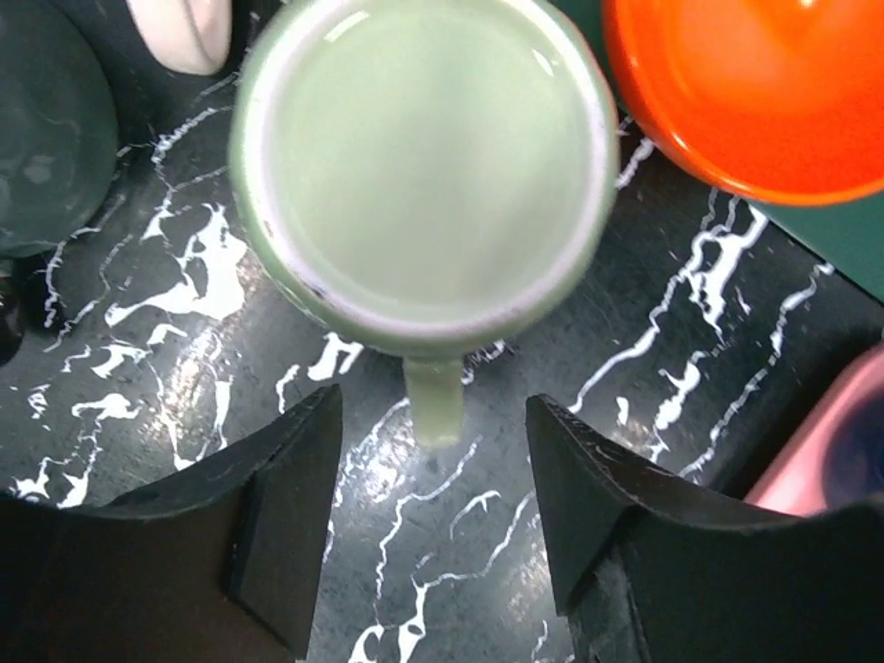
In OpenGL-style texture coordinates with v = 0 at the bottom of the image, which has the greater v, the mug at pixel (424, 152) or the handle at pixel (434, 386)?
The mug
If a sensor reports each object's distance from the lens in meters, which reading would be lower, the mug or the handle?
The mug
